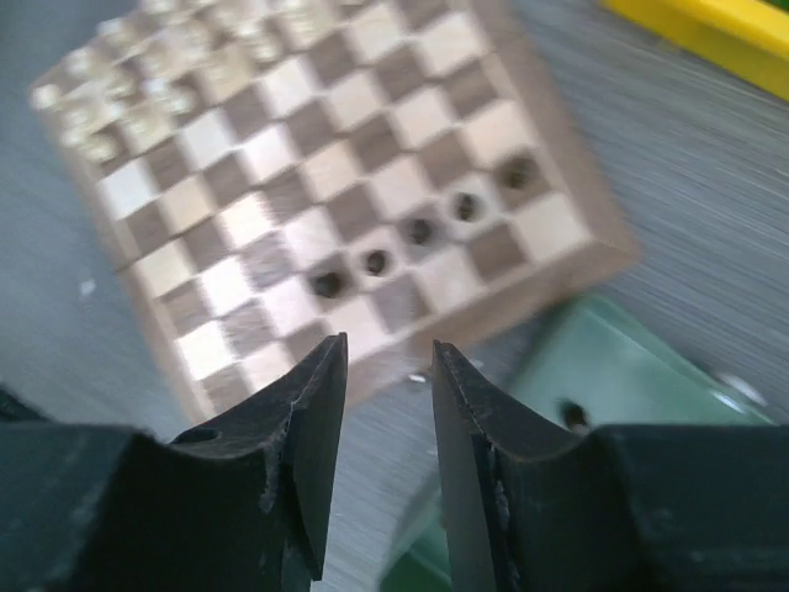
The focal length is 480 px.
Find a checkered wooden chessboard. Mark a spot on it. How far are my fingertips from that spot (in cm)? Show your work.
Where the fingertips would meet: pixel (387, 353), depth ≈ 14.9 cm
Checkered wooden chessboard: pixel (392, 110), depth ≈ 27.7 cm
Ahead = object depth - fingertip depth = 27.7 - 14.9 = 12.8 cm
Right of the fingertips ≈ 0.1 cm
Down from the fingertips ≈ -12.4 cm
Distance = √(ahead² + right² + down²) = √(12.8² + 0.1² + (-12.4)²) = 17.8 cm
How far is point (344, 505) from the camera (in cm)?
31.3
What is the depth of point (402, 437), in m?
0.306
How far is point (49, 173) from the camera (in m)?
0.344
